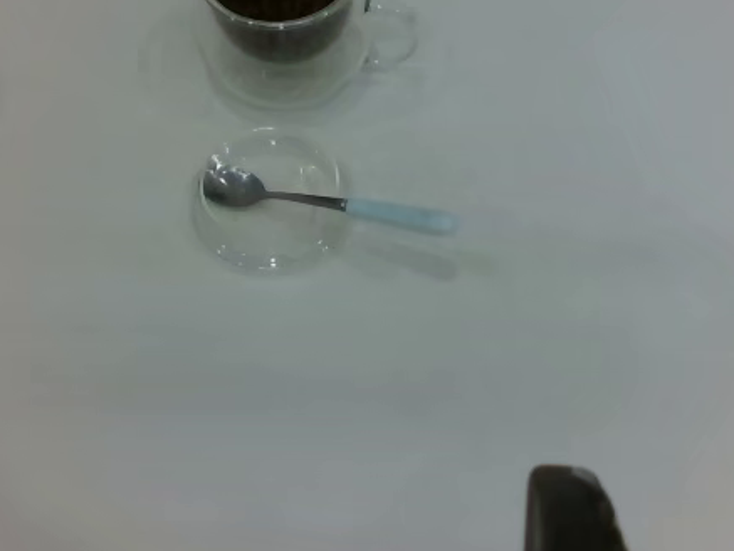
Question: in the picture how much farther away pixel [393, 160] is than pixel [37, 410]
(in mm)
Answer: 74 mm

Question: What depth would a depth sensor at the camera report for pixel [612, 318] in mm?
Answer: 519 mm

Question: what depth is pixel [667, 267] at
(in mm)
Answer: 534 mm

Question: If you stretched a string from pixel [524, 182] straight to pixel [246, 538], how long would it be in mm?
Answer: 239 mm

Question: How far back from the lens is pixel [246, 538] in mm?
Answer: 464 mm

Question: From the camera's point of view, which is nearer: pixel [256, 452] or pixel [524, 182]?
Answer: pixel [256, 452]

